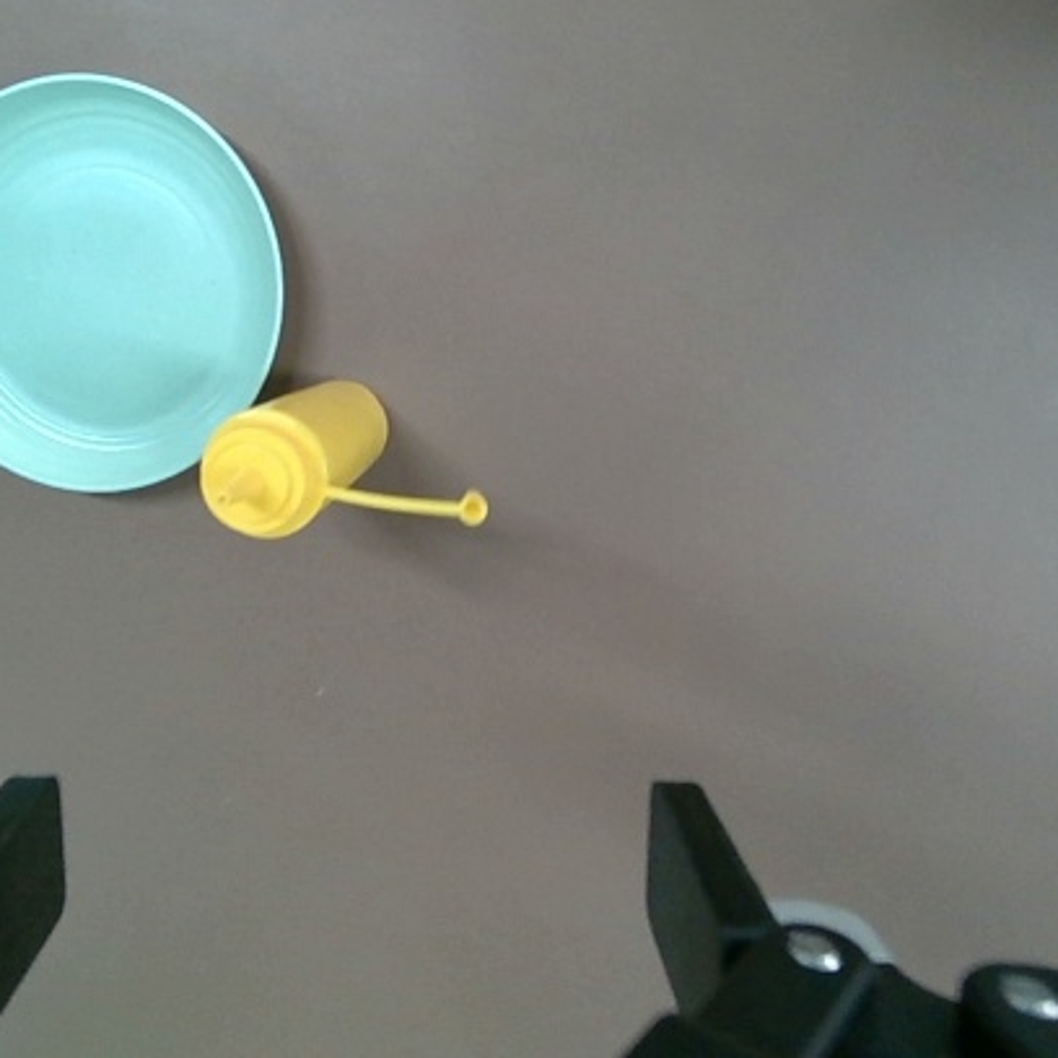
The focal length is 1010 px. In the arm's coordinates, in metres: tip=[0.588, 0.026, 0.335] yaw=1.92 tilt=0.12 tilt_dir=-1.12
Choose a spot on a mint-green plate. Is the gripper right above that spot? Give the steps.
Mint-green plate: at (89, 255)
Where the gripper would land: (487, 473)
Error right in the picture: about -0.197 m
Error up in the picture: about 0.109 m
Picture right, in the arm's axes = (cos(yaw), sin(yaw)) = (cos(1.92), sin(1.92)) = (-0.342, 0.940)
Picture up, in the arm's axes = (-sin(yaw), cos(yaw)) = (-0.940, -0.342)
Move = error right * picture right + error up * picture up = -0.197 * (-0.342, 0.940) + 0.109 * (-0.940, -0.342) = (-0.035, -0.222) m
Target = tip + move = (0.588, 0.026) + (-0.035, -0.222) = (0.553, -0.196) m
Length of the move = sqrt((-0.035)^2 + (-0.222)^2) = 0.225 m
Lined up (within 0.02 m)? 0.225 >= 0.02, so no
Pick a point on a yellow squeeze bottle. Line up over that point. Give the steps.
Yellow squeeze bottle: at (289, 455)
Where the gripper would land: (487, 473)
Error right in the picture: about -0.061 m
Error up in the picture: about 0.030 m
Picture right, in the arm's axes = (cos(yaw), sin(yaw)) = (cos(1.92), sin(1.92)) = (-0.342, 0.940)
Picture up, in the arm's axes = (-sin(yaw), cos(yaw)) = (-0.940, -0.342)
Move = error right * picture right + error up * picture up = -0.061 * (-0.342, 0.940) + 0.030 * (-0.940, -0.342) = (-0.007, -0.068) m
Target = tip + move = (0.588, 0.026) + (-0.007, -0.068) = (0.581, -0.042) m
Length of the move = sqrt((-0.007)^2 + (-0.068)^2) = 0.068 m
Already lined up (within 0.02 m)? 0.068 >= 0.02, so no
